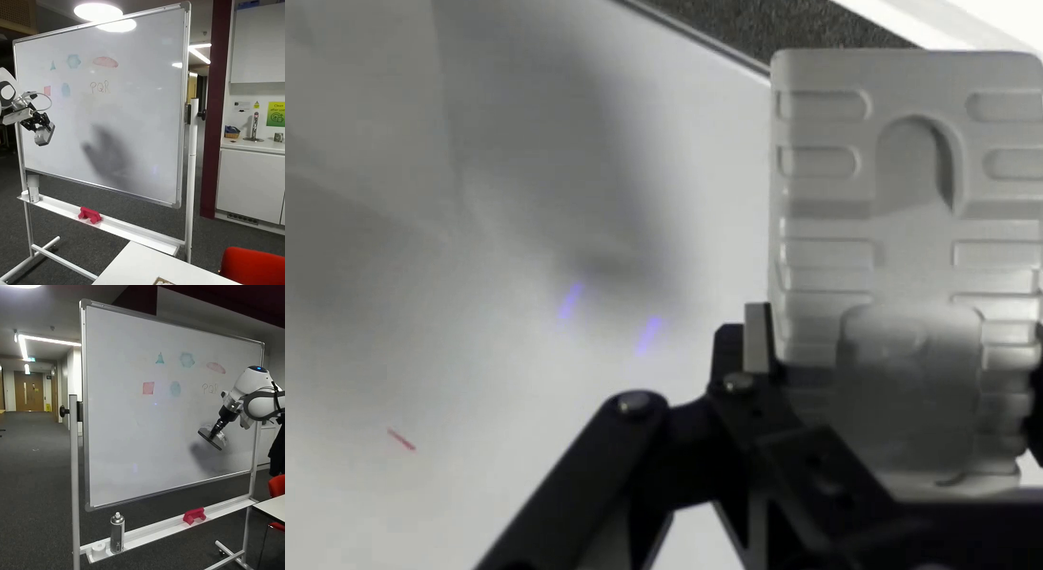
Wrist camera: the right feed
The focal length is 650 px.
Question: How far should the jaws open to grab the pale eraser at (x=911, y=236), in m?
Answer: It's about 0.06 meters across.

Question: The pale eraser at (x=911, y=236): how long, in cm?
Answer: It's about 9 centimeters long.

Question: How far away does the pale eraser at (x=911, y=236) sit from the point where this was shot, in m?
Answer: Around 0.13 meters.

